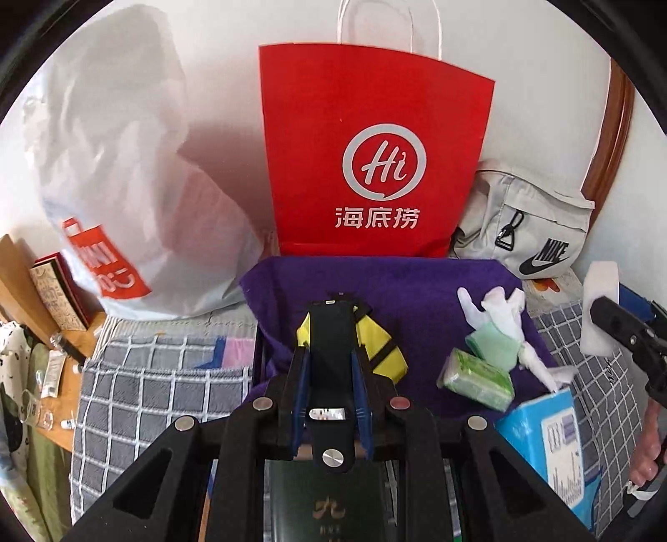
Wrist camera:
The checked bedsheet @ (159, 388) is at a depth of 21.9cm.
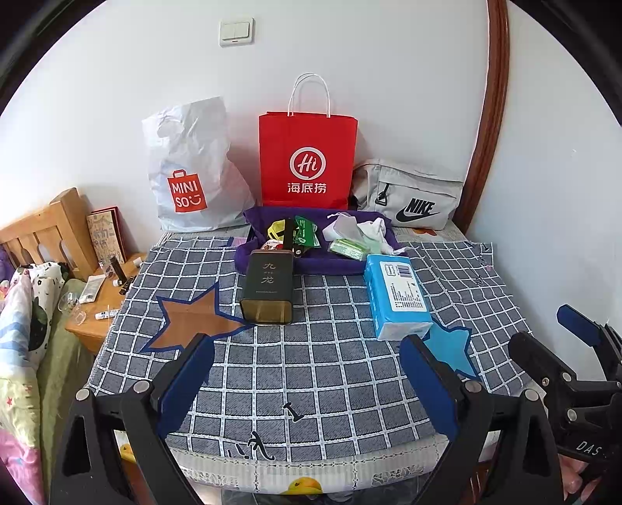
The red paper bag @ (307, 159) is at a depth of 52.3cm.
